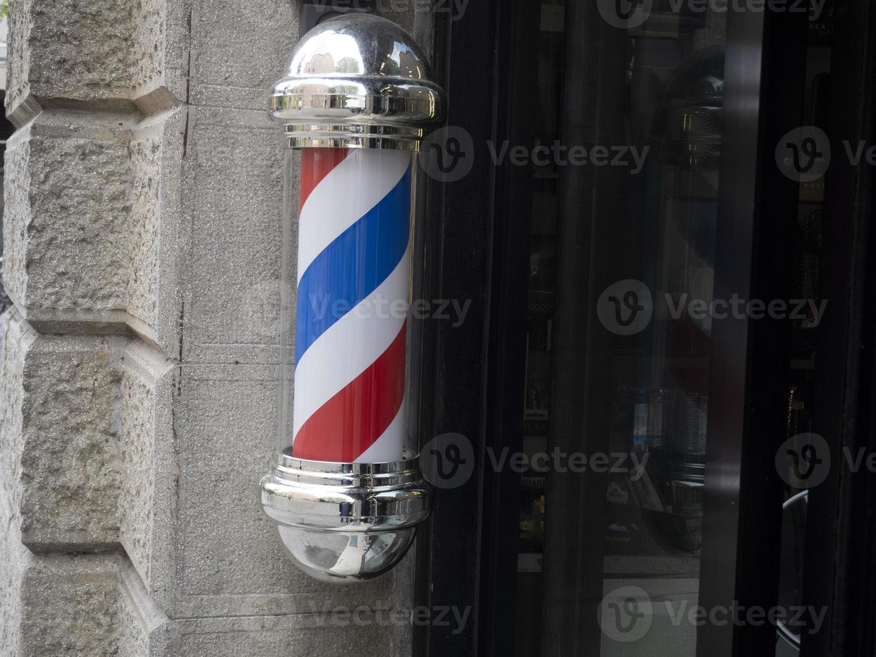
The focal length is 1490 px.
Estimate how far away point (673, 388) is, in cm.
173.2
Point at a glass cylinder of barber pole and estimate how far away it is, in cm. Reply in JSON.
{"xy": [348, 297], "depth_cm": 183.3}
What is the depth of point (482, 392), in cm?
203.7
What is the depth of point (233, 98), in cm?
210.7
